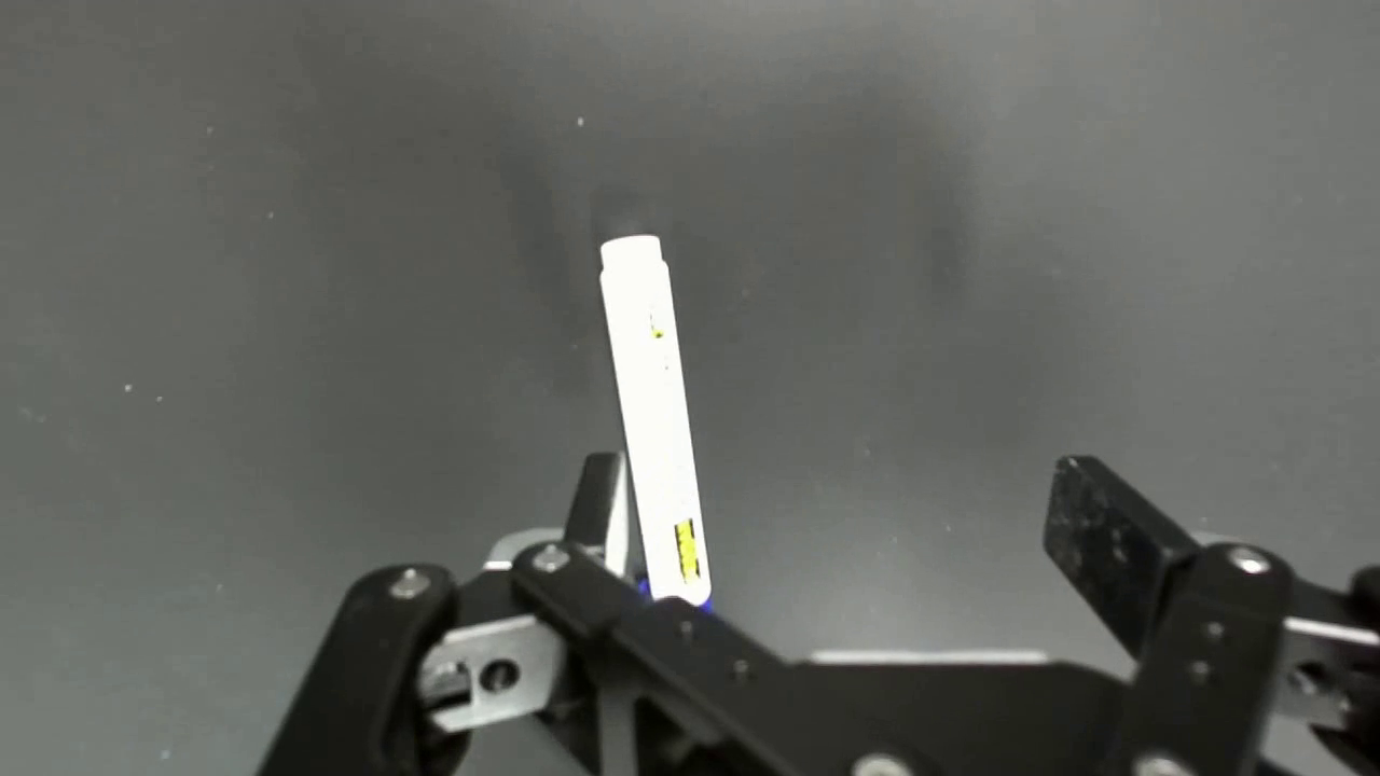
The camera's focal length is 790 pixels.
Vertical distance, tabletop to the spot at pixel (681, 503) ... 1.8 cm
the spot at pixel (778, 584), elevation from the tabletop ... 0.0 cm
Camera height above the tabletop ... 18.9 cm
